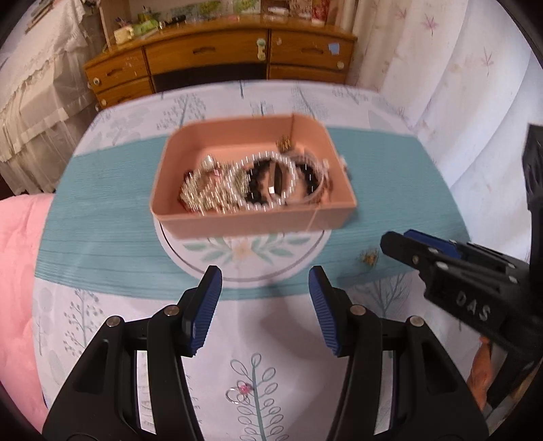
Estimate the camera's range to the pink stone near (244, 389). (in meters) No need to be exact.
The pink stone near (244, 389) sits about 0.13m away.
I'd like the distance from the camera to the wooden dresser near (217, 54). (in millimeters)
Maybe 620mm.
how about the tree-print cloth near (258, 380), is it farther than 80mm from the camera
yes
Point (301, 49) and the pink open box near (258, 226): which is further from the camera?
Looks like point (301, 49).
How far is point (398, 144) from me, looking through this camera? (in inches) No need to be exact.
Close to 11in.
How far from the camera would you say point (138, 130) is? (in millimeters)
Maybe 284mm.
